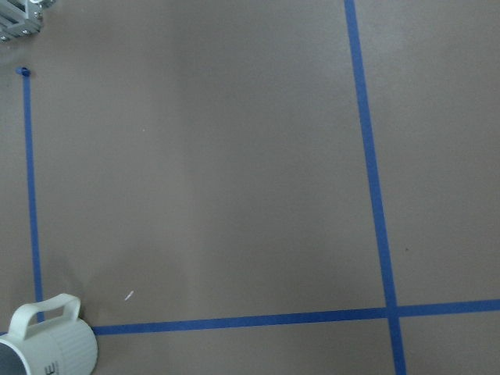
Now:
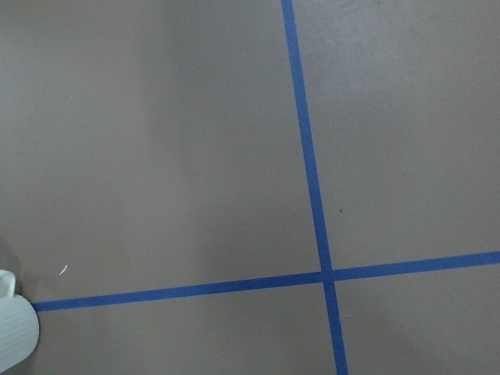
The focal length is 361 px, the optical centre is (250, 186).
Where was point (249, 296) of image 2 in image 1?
[313, 329]
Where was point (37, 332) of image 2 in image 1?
[96, 356]
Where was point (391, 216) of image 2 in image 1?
[456, 255]
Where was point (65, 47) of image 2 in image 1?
[136, 82]
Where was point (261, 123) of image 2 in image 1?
[327, 160]
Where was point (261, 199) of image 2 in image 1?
[326, 234]
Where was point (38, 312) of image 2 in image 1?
[98, 335]
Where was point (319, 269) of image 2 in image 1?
[383, 305]
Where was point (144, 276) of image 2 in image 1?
[207, 304]
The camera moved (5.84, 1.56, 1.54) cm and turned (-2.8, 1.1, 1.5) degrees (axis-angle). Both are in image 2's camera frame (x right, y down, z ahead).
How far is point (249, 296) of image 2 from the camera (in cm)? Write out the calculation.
In image 1: (313, 329)
Lens distortion: small
Without the rotation = (313, 329) rotated by (2.8, -1.1, -1.5) degrees = (308, 307)
Shift in x = 308 - 249 = 59 px
Pixels from centre = 308 - 250 = 58 px
Depth = (focal length * move right - pixels from centre * move ahead) / shift = (361 * 5.84 - 58 * 1.54) / 59 = (2108.24 - 89.32) / 59 = 2018.92 / 59 = 34.2 cm
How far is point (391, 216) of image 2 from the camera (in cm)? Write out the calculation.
In image 1: (456, 255)
Lens distortion: small
Without the rotation = (456, 255) rotated by (2.8, -1.1, -1.5) degrees = (447, 231)
Shift in x = 447 - 391 = 56 px
Pixels from centre = 447 - 250 = 197 px
Depth = (focal length * move right - pixels from centre * move ahead) / shift = (361 * 5.84 - 197 * 1.54) / 56 = (2108.24 - 303.38) / 56 = 1804.86 / 56 = 32.2 cm
